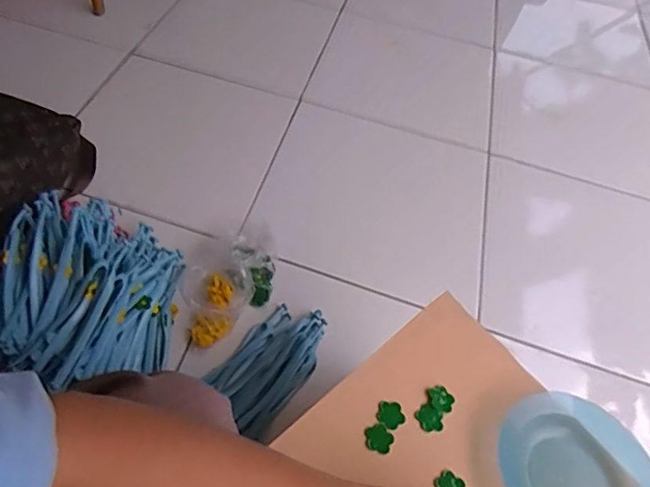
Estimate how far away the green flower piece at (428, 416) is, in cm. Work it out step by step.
Edges: (430, 403), (430, 432)
Real size ~ 2.5 cm
Apparent size = 432 - 403 = 29 px
Focal length ~ 530 px
Distance from the camera = focal length * real size / apparent size = 530 * 2.5 / 29 = 45.7 cm
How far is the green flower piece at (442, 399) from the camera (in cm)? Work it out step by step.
Edges: (427, 399), (454, 399)
Real size ~ 2.5 cm
Apparent size = 454 - 427 = 27 px
Distance from the camera = focal length * real size / apparent size = 530 * 2.5 / 27 = 49.1 cm
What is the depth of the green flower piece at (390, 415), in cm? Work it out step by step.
Edges: (375, 417), (405, 417)
Real size ~ 2.7 cm
Apparent size = 405 - 375 = 30 px
Distance from the camera = focal length * real size / apparent size = 530 * 2.7 / 30 = 47.7 cm
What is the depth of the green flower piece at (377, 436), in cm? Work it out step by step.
Edges: (379, 422), (379, 453)
Real size ~ 2.7 cm
Apparent size = 453 - 422 = 31 px
Distance from the camera = focal length * real size / apparent size = 530 * 2.7 / 31 = 46.2 cm
